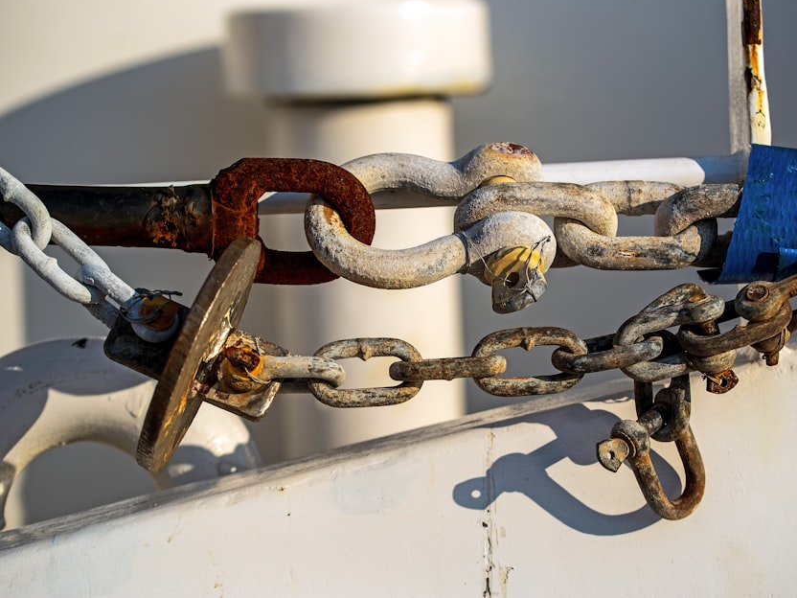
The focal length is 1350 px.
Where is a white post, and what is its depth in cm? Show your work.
Location: (340, 125)
Edge pixels: (359, 6), (371, 435)
Apparent span = sqrt((371 - 359)^2 + (435 - 6)^2) = 429 px
Real span: about 59.3 cm
Distance = focal length * real span / apparent span = 1350 * 59.3 / 429 = 186.6 cm
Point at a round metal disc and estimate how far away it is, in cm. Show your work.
Location: (197, 353)
Edge pixels: (146, 468), (247, 238)
Apparent span = sqrt((247 - 146)^2 + (468 - 238)^2) = 251 px
Real span: about 19.3 cm
Distance = focal length * real span / apparent span = 1350 * 19.3 / 251 = 103.8 cm
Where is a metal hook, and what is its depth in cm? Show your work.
Location: (640, 453)
Edge pixels: (638, 384), (667, 518)
Apparent span = sqrt((667 - 638)^2 + (518 - 384)^2) = 137 px
Real span: about 12.0 cm
Distance = focal length * real span / apparent span = 1350 * 12.0 / 137 = 118.2 cm
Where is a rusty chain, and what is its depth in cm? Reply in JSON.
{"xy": [571, 352], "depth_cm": 110.7}
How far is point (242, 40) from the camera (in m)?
1.820
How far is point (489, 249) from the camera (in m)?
1.111
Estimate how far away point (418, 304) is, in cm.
192.2
